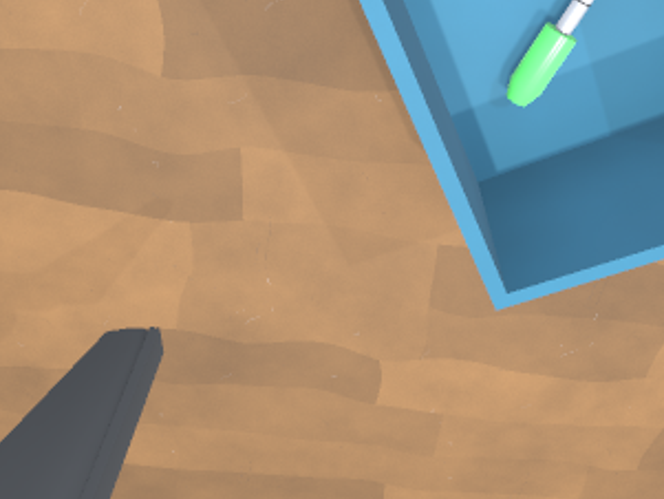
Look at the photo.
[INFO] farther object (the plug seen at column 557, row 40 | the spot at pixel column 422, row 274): spot at pixel column 422, row 274
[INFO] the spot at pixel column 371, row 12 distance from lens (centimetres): 17
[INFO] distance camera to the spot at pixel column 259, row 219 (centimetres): 31
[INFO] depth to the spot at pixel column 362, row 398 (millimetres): 378
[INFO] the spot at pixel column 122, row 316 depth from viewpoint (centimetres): 35
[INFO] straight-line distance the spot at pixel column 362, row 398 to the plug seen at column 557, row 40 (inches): 9
